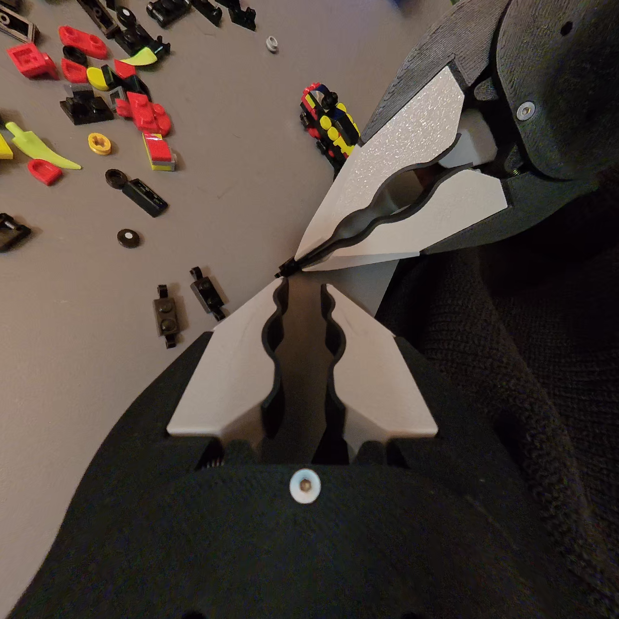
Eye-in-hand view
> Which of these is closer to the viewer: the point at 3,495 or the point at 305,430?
The point at 3,495.
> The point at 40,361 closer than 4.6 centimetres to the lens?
No.
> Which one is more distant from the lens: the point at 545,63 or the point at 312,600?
The point at 545,63.
